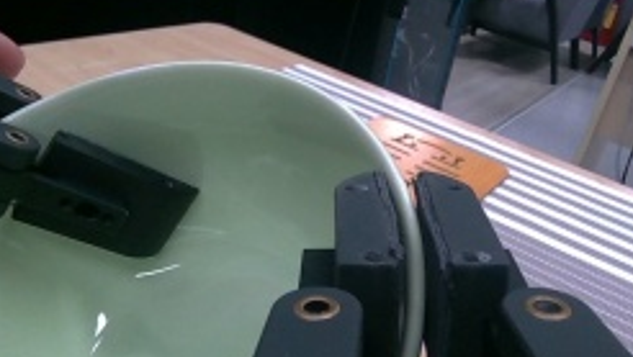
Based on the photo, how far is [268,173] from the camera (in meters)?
0.150

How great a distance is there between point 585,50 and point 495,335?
399.8cm

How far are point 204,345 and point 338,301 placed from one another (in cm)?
10.4

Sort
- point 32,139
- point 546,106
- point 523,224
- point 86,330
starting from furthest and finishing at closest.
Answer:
point 546,106, point 523,224, point 86,330, point 32,139

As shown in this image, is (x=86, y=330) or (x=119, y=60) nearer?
(x=86, y=330)

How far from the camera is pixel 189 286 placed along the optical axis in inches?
6.52

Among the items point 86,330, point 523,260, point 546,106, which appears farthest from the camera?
point 546,106

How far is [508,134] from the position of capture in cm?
231.4

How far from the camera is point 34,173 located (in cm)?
12.0

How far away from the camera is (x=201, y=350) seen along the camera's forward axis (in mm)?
163

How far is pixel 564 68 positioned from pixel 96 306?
144.59 inches

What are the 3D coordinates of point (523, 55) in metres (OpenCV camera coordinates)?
(1.334, -0.794, 3.519)

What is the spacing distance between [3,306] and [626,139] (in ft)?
5.514

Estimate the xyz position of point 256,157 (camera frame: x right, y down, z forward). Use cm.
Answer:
(-1.6, -0.5, 14.9)

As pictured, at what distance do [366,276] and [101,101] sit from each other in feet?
0.301

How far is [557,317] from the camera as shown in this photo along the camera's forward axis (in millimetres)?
68

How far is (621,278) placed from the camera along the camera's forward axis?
0.369 m

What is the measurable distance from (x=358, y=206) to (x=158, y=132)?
3.00 inches

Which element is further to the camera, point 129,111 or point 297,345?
point 129,111

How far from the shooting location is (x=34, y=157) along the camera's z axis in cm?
12.0

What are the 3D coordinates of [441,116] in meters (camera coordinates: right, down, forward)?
(0.133, -0.065, 0.587)

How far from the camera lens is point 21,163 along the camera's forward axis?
0.368 ft

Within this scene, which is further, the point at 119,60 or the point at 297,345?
the point at 119,60
